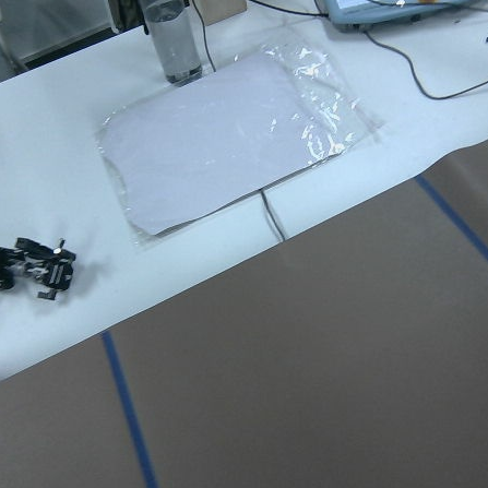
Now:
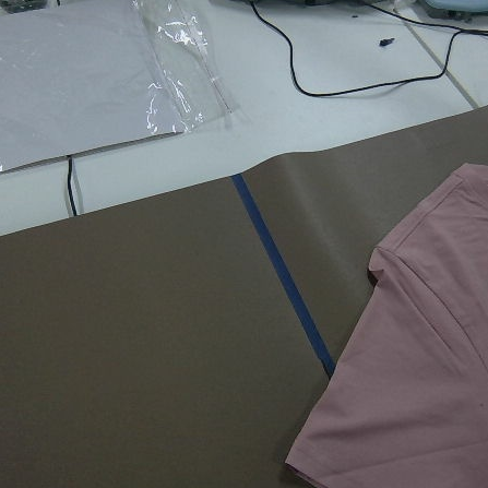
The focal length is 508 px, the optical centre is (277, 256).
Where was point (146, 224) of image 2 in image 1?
[360, 226]
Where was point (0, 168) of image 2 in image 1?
[211, 209]
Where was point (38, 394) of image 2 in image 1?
[326, 358]
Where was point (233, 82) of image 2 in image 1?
[369, 102]
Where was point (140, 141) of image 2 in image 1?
[311, 167]
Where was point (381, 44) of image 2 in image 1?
[487, 40]
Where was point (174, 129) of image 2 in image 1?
[333, 151]
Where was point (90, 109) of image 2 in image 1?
[264, 149]
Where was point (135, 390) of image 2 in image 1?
[394, 346]
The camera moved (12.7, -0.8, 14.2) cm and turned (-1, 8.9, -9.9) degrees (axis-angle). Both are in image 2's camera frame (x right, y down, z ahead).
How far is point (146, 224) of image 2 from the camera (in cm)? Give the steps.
Same point in image 1: (360, 226)
Lens distortion: small
Corrected for the turn = (360, 226) rotated by (1, -8.9, 9.9) degrees = (285, 225)
Parallax in x = 285 - 146 = 139 px
Pixels from centre = 285 - 277 = 8 px
Depth = (focal length · move right - pixels from centre · move ahead) / parallax = (508 · 12.7 - 8 · 14.2) / 139 = (6451.6 - 113.6) / 139 = 6338 / 139 = 45.6 cm
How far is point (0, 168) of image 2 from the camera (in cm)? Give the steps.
Same point in image 1: (211, 209)
Lens distortion: small
Corrected for the turn = (211, 209) rotated by (1, -8.9, 9.9) degrees = (139, 180)
Parallax in x = 139 - 0 = 139 px
Pixels from centre = 139 - 277 = -138 px
Depth = (focal length · move right - pixels from centre · move ahead) / parallax = (508 · 12.7 - (-138) · 14.2) / 139 = (6451.6 - (-1959.6)) / 139 = 8411.2 / 139 = 60.5 cm
